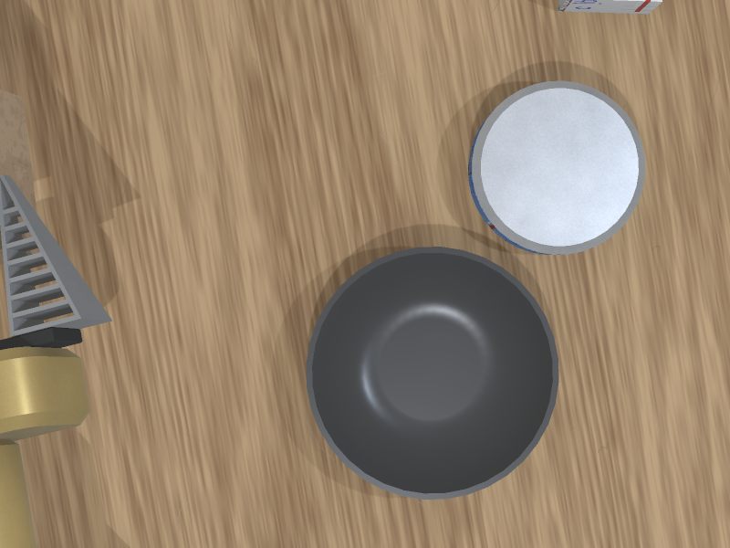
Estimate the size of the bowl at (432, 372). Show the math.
True span ≈ 12.4 cm
Endpoints: (308, 397), (556, 348)
Apparent span = √((556 - 308)² + (397 - 348)²) = 253 px
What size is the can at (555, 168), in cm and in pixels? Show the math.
True span ≈ 8.6 cm
Endpoints: (468, 168), (644, 168)
Apparent span = 644 - 468 = 176 px
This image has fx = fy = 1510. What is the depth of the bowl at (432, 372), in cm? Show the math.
Depth = focal length × true span / apparent span = 1510 × 12.4 / 253 = 74.0 cm
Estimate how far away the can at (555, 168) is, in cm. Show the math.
Depth = focal length × true span / apparent span = 1510 × 8.6 / 176 = 73.8 cm
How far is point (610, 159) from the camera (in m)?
0.733
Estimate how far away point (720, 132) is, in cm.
76.8
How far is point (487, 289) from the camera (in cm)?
75.2
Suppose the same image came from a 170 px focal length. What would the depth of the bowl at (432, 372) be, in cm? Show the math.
Depth = focal length × true span / apparent span = 170 × 12.4 / 253 = 8.3 cm
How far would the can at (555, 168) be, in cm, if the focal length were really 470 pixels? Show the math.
Depth = focal length × true span / apparent span = 470 × 8.6 / 176 = 23.0 cm
